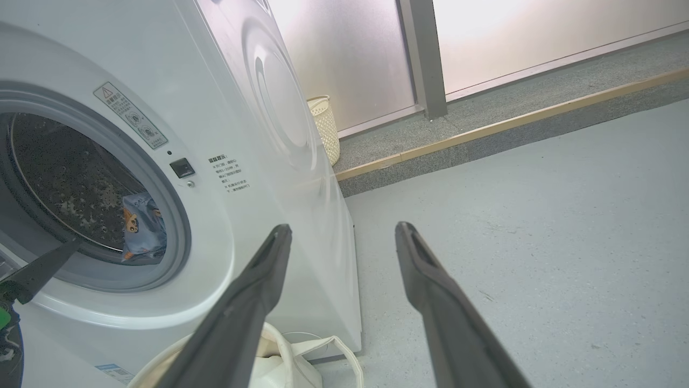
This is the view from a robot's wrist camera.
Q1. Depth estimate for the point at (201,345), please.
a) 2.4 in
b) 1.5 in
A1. a

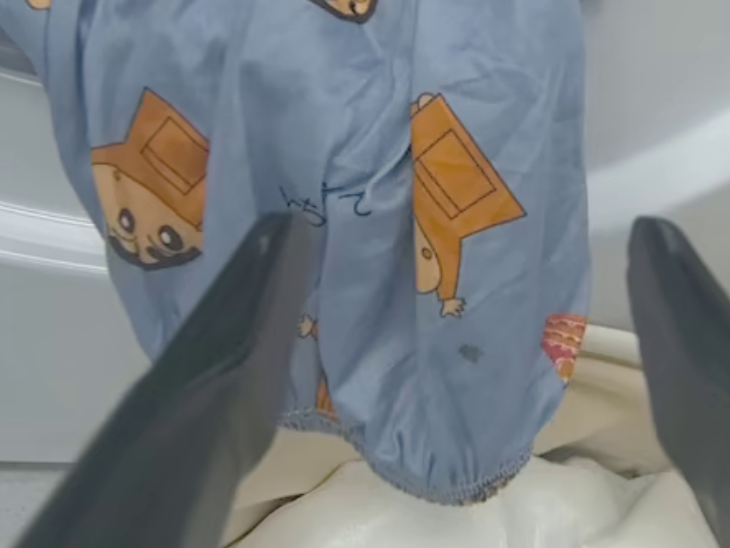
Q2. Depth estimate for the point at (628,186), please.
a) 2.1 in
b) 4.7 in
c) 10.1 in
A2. c

